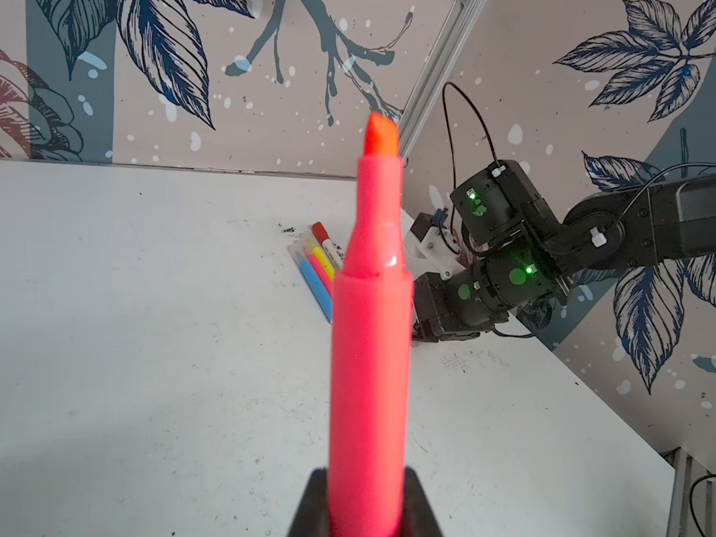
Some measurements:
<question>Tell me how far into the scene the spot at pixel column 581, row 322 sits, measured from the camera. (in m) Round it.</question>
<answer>Around 0.68 m</answer>
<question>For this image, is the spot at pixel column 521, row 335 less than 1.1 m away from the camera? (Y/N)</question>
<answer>Y</answer>
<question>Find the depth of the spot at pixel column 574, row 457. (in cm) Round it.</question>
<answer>Around 48 cm</answer>
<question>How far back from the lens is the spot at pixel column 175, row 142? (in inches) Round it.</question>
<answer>Around 23 in</answer>
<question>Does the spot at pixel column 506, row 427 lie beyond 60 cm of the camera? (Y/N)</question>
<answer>N</answer>
